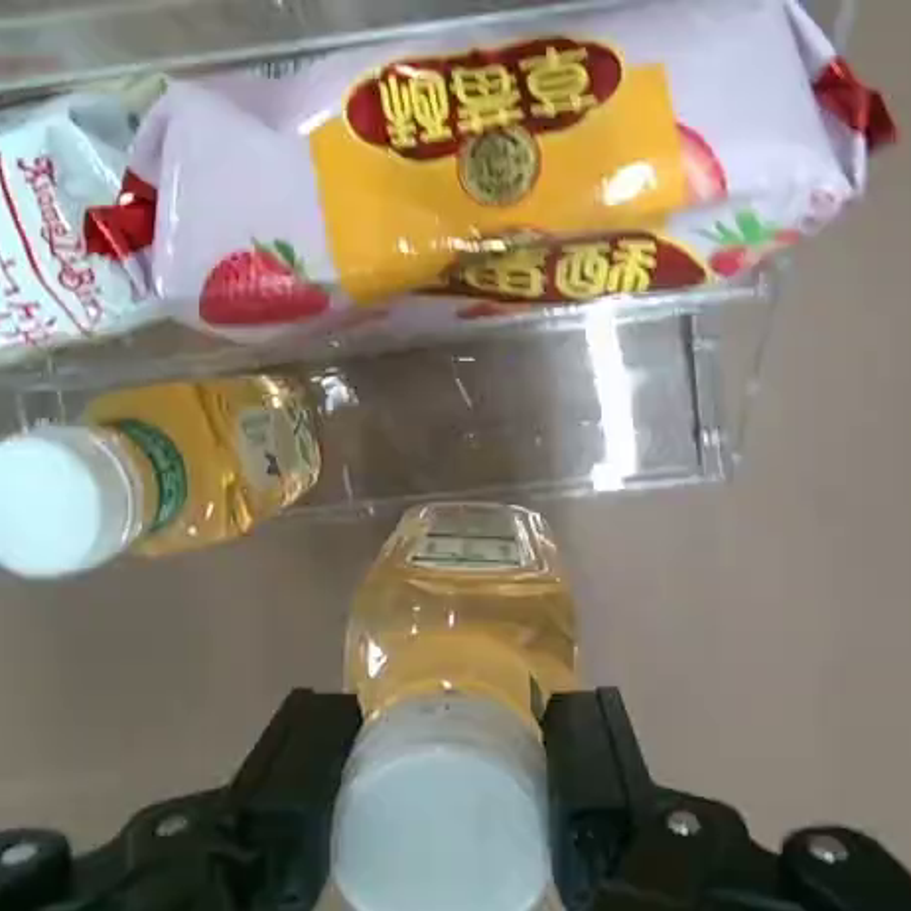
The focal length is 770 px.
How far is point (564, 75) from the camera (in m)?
0.17
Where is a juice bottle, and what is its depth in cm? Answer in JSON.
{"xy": [168, 468], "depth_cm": 23.4}
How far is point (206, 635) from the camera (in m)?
0.38
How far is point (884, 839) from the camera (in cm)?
38.9
